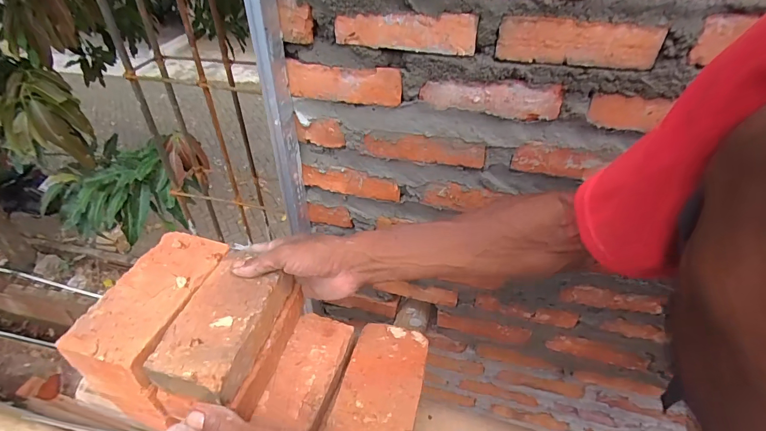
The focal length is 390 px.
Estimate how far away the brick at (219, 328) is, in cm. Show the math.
Edge pixels: (246, 254), (164, 389)
True span ≈ 15.6 cm
Span in pixels = √((246 − 164)² + (389 − 254)²) = 158 px
Distance = focal length × true span / span in pixels = 390 × 15.6 / 158 = 38.5 cm
